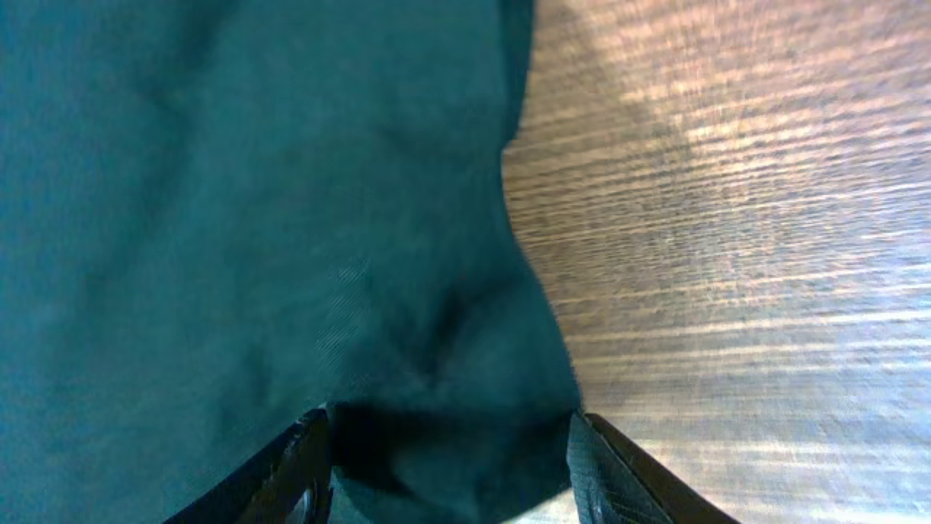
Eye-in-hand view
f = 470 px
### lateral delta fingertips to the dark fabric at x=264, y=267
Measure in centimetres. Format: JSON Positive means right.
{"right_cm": -6.1}

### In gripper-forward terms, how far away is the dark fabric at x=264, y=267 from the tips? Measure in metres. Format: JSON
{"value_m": 0.060}

